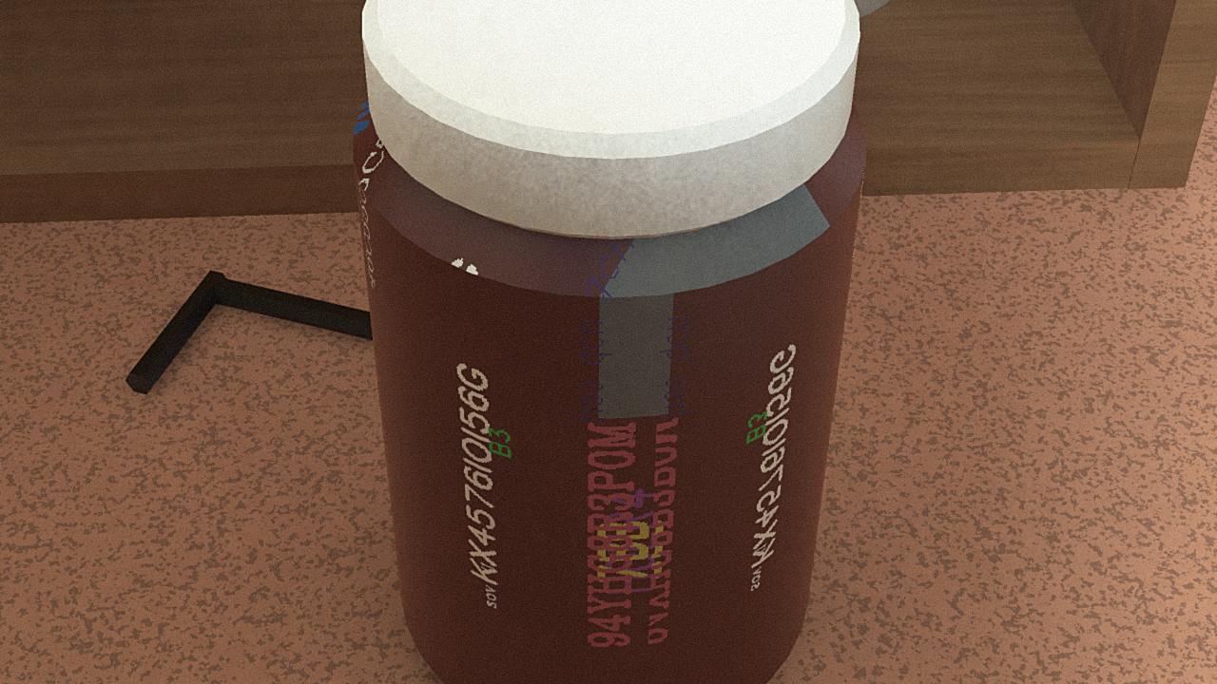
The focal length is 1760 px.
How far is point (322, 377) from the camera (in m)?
0.333
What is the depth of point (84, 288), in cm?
35.2
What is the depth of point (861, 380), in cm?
33.3
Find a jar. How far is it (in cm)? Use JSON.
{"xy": [608, 324], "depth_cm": 20.8}
